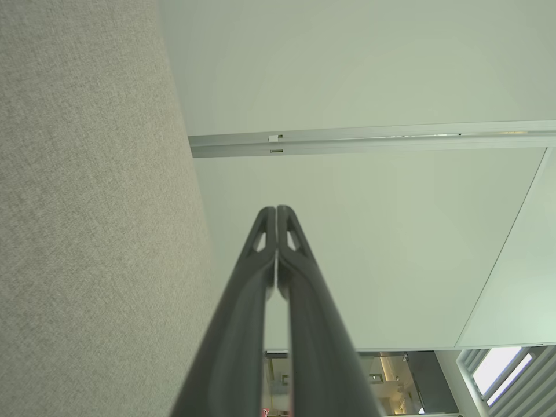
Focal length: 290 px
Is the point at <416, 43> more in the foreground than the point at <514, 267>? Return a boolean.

true

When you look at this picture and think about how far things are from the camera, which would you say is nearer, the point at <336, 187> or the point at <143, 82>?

The point at <143, 82> is nearer the lens.

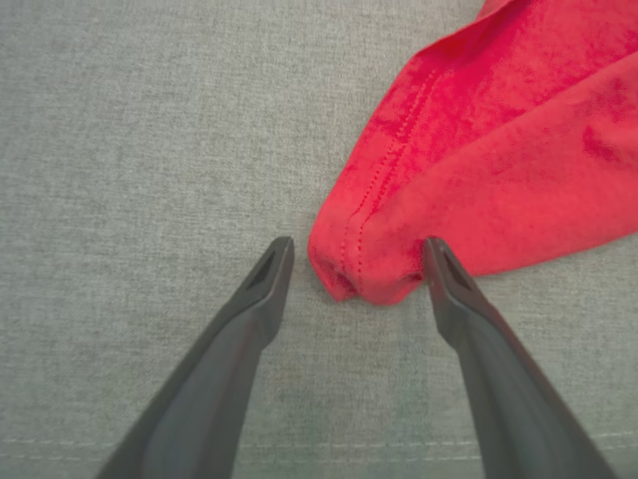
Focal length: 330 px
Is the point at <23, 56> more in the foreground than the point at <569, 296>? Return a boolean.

false

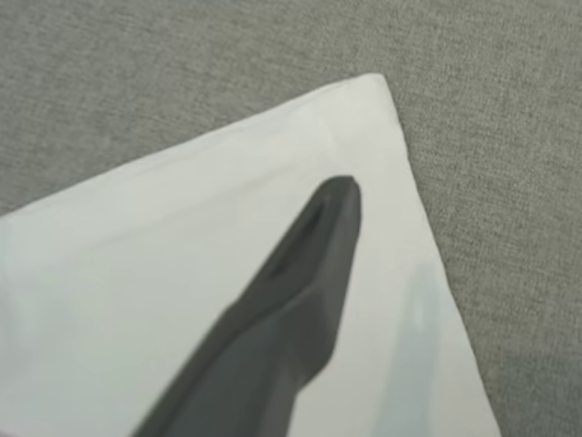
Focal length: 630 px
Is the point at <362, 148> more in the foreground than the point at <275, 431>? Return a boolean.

false

